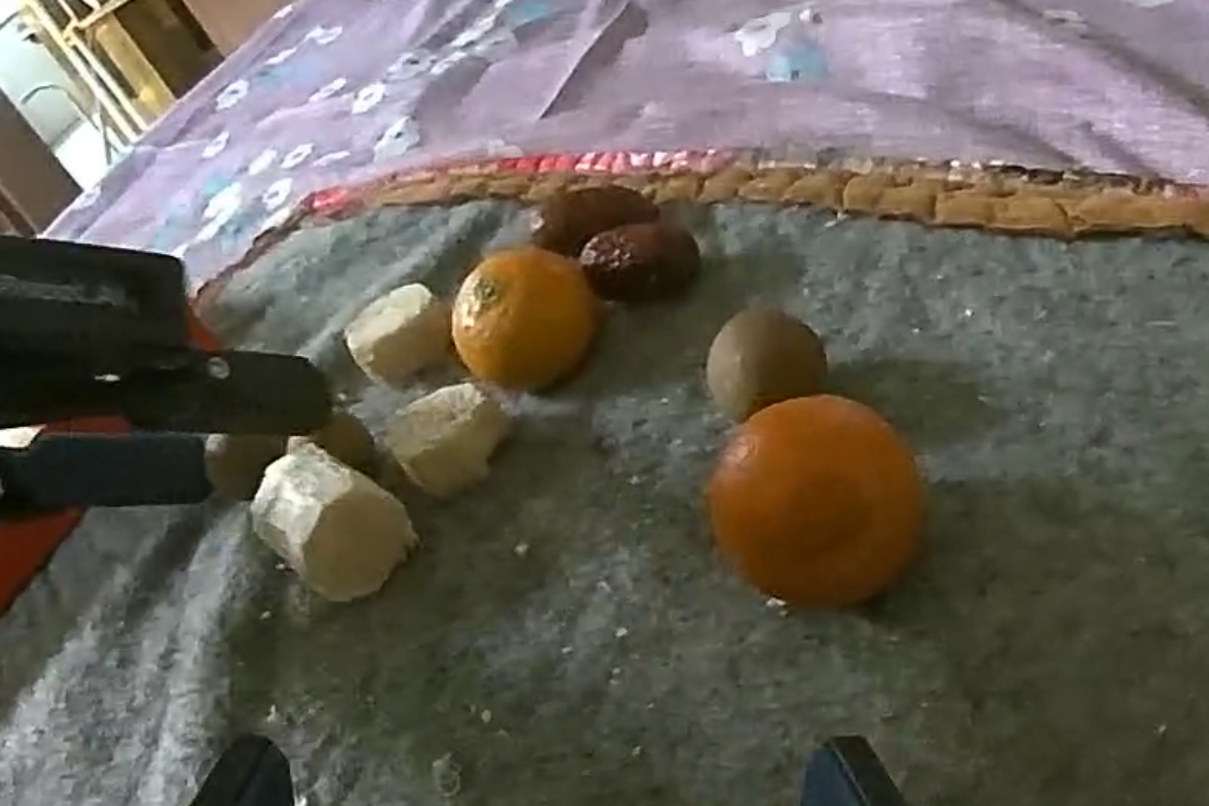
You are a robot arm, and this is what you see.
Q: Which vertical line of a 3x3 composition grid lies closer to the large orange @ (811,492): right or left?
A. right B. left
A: A
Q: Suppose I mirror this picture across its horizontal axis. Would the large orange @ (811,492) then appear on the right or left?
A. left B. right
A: B
